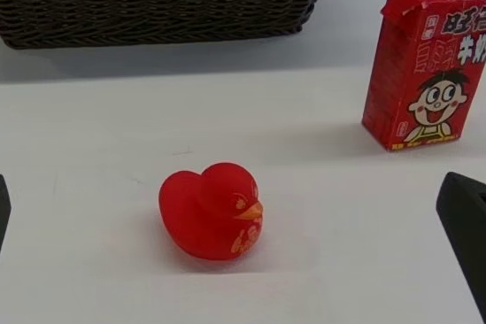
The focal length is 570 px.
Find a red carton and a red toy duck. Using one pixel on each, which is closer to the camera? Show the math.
Red carton: pixel (441, 11), depth ≈ 27.1 cm
Red toy duck: pixel (209, 202), depth ≈ 24.3 cm
Compare the depths: 24.3 < 27.1
Answer: red toy duck
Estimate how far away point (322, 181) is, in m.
0.304
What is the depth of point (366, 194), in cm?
29.5
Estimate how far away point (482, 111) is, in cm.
35.3
